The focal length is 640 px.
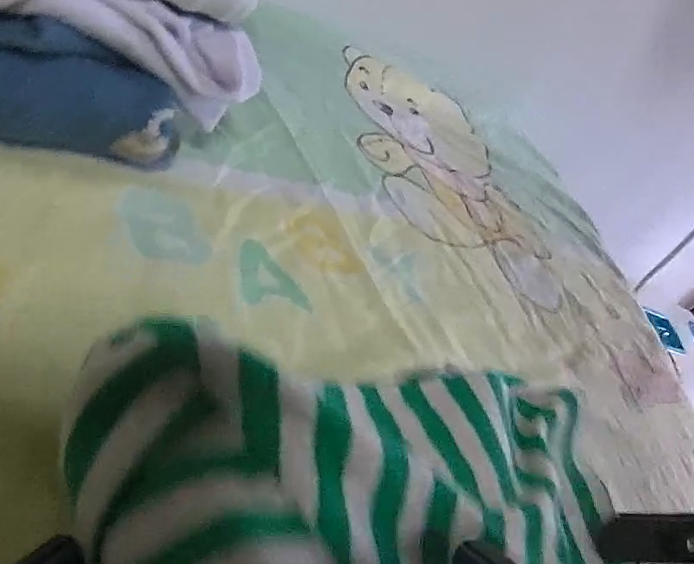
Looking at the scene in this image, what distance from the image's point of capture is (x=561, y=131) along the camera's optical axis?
0.75 meters

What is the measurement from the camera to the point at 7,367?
0.17 metres

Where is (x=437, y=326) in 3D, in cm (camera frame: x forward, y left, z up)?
(30.4, -4.3, -2.0)

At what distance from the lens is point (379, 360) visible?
0.27 meters

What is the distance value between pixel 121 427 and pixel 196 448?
0.02 meters

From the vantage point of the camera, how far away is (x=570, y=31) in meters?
0.62

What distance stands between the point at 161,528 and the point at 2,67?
17.9cm

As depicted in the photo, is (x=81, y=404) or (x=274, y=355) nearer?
(x=81, y=404)

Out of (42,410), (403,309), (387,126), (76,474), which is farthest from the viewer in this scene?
(387,126)

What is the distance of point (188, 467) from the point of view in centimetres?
13.3

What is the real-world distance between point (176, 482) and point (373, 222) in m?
0.22

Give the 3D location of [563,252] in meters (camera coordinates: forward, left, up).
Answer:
(0.454, -0.157, 0.025)

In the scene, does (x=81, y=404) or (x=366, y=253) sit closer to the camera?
(x=81, y=404)

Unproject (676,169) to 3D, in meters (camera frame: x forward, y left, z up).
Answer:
(0.905, -0.511, 0.190)

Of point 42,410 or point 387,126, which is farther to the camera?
point 387,126

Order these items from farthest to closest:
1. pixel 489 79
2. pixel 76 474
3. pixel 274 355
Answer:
1. pixel 489 79
2. pixel 274 355
3. pixel 76 474

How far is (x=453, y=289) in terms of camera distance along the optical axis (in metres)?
0.33

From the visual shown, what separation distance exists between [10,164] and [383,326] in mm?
169

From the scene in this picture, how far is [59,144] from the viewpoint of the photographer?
23.7 centimetres

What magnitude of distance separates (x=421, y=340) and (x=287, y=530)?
167 mm

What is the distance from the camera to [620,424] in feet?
1.11

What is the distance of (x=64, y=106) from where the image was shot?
226 millimetres

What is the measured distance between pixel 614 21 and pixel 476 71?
0.18m
